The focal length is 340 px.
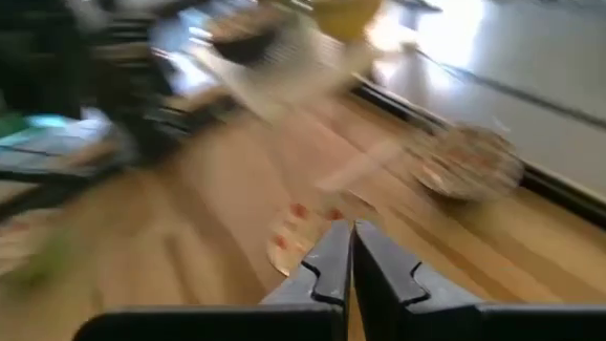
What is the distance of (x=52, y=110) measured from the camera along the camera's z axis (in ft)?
0.826

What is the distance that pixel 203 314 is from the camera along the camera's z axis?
0.035m

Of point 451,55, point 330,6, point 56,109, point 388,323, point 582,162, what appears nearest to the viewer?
point 388,323

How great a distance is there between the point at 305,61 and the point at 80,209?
46.5 centimetres

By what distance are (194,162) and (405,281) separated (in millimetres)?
593

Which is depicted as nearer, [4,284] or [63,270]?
[4,284]

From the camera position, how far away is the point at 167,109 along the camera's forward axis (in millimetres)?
700

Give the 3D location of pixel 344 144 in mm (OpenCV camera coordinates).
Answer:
(67, -42, 548)

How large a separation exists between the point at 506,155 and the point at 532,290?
0.488 feet

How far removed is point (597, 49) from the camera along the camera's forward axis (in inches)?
76.71

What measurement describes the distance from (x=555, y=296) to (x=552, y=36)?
100.52 inches

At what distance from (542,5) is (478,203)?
116.09 inches

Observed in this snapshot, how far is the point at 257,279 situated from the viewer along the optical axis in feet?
1.331

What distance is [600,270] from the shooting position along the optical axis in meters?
0.311

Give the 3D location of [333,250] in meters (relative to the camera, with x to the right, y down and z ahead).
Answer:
(0.007, 0.019, 0.081)

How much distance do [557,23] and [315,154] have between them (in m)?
2.641

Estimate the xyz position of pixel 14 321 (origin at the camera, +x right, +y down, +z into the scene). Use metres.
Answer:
(-0.372, 0.195, 0.452)

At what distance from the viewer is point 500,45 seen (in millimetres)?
2247

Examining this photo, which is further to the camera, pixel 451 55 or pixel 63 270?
pixel 451 55

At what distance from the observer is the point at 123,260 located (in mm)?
484

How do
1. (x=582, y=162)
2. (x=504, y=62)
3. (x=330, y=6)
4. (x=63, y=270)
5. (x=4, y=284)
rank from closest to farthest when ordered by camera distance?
(x=330, y=6), (x=4, y=284), (x=63, y=270), (x=582, y=162), (x=504, y=62)

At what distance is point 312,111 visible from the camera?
64.1 centimetres

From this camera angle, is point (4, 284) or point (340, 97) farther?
point (340, 97)
